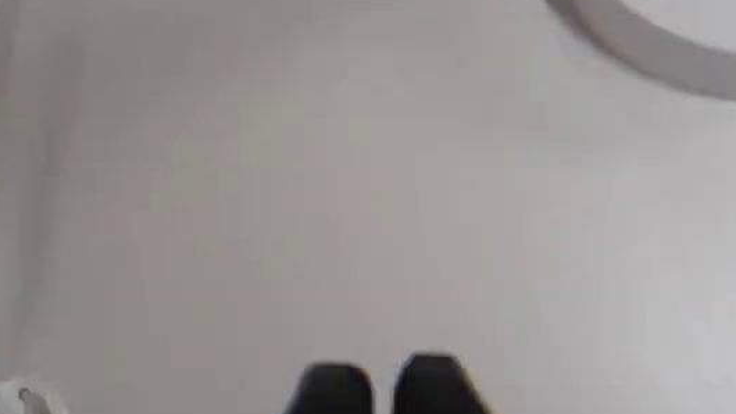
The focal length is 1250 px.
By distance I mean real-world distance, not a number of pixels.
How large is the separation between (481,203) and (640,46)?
86 mm

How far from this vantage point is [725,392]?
0.435 m

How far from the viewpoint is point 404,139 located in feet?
1.570

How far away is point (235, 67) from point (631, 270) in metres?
0.172

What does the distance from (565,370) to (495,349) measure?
0.083ft

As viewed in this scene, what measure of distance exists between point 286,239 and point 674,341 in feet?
0.471

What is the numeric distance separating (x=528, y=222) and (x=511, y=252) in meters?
0.013

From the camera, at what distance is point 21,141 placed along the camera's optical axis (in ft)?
1.594

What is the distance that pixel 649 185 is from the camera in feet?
1.533

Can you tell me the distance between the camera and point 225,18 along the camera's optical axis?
504 mm

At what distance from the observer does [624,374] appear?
44.0cm

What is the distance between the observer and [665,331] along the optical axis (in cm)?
44.5

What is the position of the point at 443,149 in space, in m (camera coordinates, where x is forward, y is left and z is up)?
(0.476, -0.029, 0.022)

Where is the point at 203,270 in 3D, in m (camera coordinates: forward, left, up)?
(0.461, 0.061, -0.023)

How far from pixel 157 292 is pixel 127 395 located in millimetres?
39

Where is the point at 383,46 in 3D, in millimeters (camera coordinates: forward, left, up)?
(495, -6, 64)

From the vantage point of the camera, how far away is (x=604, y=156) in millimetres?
473

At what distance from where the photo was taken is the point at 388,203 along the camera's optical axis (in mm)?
468
